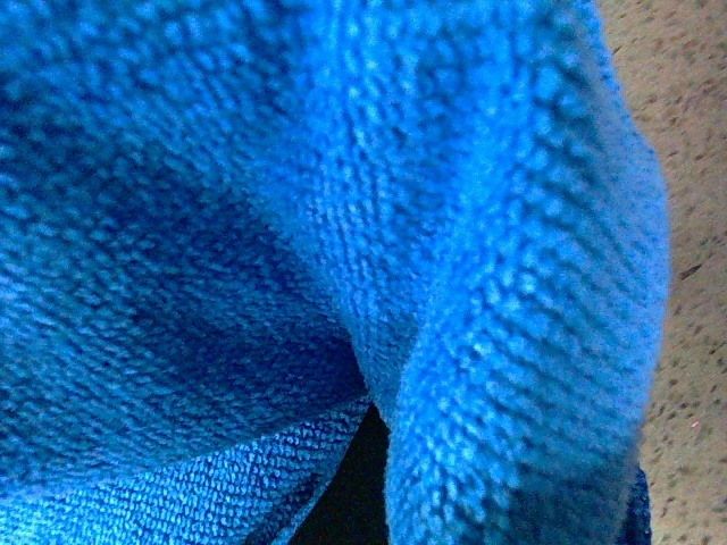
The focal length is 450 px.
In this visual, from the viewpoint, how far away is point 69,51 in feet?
0.178

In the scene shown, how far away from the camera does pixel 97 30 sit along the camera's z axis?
54 mm

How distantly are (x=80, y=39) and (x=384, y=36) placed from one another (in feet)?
0.120

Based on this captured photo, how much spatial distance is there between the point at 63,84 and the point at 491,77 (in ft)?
0.174

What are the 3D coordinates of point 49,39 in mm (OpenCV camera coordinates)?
(-37, -28, 53)

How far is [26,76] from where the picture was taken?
0.178 feet

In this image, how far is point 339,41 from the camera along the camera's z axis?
0.055m

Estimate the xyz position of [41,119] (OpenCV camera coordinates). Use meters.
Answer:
(-0.041, -0.020, 0.057)

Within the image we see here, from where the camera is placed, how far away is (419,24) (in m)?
0.053

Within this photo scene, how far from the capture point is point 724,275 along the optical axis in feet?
0.420

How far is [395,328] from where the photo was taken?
0.219 feet

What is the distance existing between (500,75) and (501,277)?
0.024m

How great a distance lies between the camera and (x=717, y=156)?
0.429 feet

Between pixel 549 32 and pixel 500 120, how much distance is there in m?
0.011

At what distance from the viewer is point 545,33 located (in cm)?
5.1

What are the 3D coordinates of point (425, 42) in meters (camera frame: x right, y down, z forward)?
(0.007, -0.028, 0.053)
